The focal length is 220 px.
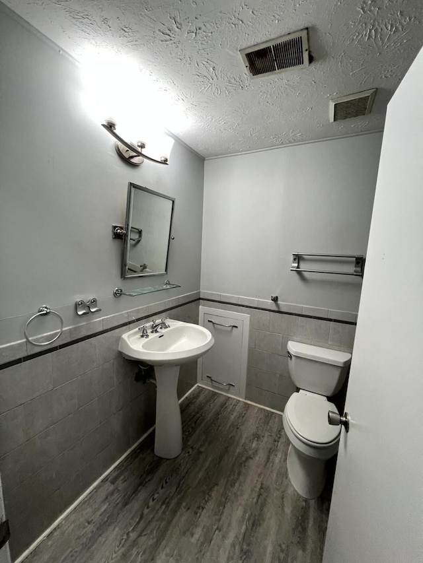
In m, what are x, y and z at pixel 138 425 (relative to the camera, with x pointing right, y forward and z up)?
(-0.53, 1.63, -1.05)

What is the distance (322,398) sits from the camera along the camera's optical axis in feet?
5.16

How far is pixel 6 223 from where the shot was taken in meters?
0.88

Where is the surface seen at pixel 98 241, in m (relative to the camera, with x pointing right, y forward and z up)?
(-0.63, 1.23, 0.22)

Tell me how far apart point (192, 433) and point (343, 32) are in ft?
7.92

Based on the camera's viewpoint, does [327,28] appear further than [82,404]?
No

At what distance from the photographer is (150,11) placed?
80 centimetres

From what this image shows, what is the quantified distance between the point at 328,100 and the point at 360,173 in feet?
1.89

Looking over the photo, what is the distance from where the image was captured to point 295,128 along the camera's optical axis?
1.52 meters

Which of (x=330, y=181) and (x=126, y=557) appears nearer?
(x=126, y=557)

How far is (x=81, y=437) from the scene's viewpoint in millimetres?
1233

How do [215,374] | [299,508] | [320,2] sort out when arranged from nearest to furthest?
[320,2] < [299,508] < [215,374]

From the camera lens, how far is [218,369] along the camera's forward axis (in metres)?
2.23

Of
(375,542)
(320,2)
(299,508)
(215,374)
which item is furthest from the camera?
(215,374)

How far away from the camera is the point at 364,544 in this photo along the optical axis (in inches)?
19.6

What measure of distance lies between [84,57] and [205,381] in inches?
98.5

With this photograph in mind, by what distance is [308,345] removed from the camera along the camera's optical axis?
1.76 metres

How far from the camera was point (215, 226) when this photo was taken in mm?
2123

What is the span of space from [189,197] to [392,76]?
1.39 metres

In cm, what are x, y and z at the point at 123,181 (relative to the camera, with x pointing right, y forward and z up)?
(-53, 134, 60)

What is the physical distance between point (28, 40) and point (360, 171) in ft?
6.26

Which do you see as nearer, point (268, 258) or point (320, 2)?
point (320, 2)

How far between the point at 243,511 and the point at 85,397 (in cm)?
109
